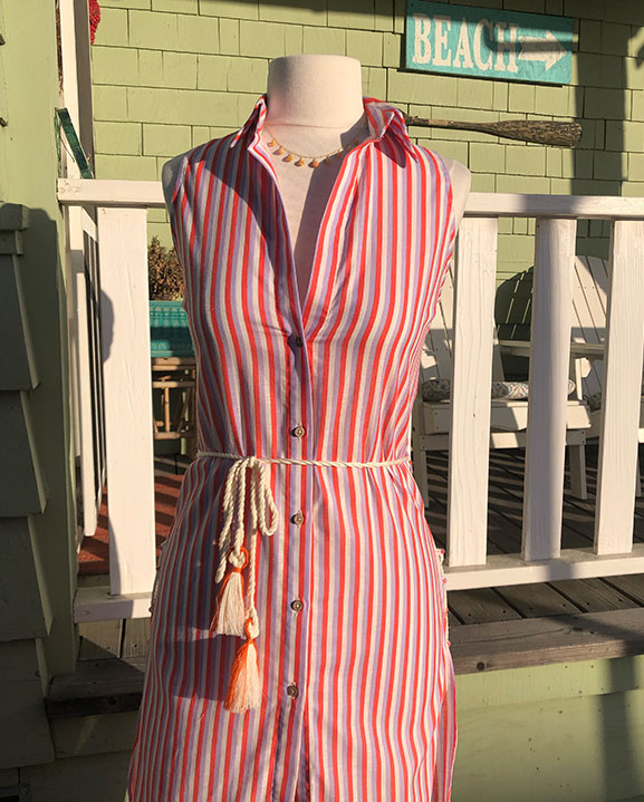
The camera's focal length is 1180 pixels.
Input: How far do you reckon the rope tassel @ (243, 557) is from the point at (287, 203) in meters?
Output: Roughly 0.44 m in a straight line.
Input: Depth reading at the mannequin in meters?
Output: It's 1.50 m away.
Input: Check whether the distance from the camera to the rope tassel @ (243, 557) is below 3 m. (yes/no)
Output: yes
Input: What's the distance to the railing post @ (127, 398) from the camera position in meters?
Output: 2.08 m.
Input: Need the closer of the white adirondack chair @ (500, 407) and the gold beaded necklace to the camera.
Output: The gold beaded necklace is in front.
